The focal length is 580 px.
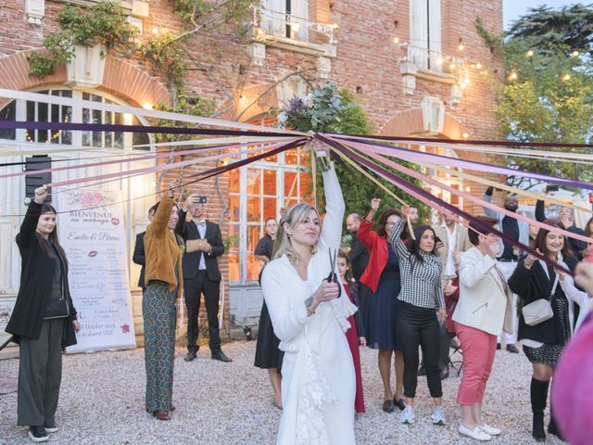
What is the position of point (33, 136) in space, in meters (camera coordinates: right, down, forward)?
(-3.75, -1.22, 8.32)

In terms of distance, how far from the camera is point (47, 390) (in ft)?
15.8

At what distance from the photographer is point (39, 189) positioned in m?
4.24

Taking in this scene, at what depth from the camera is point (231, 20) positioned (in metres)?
9.60

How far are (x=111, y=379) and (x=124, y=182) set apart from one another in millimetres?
3330

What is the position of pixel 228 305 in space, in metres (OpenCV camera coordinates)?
(-1.09, 1.33, 9.34)

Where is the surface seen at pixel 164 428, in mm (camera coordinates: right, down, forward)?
(-1126, 1758, 4969)

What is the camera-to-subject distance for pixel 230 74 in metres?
9.59

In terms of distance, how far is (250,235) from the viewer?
10133 millimetres

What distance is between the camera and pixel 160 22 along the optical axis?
355 inches

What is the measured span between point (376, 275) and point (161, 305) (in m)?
2.03

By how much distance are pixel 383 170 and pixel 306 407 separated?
1434mm

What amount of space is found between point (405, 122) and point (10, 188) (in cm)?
733

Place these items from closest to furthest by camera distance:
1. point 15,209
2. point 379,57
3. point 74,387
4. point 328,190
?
point 328,190 → point 74,387 → point 15,209 → point 379,57

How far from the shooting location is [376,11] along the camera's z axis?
452 inches

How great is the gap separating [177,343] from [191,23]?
4981 mm

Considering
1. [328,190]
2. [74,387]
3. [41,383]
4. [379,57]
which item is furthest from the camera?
[379,57]

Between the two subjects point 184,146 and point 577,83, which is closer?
point 184,146

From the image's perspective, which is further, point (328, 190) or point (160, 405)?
point (160, 405)

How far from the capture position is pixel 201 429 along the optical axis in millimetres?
4969

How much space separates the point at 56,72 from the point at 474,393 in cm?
675

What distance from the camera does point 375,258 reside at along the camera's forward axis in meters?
5.61
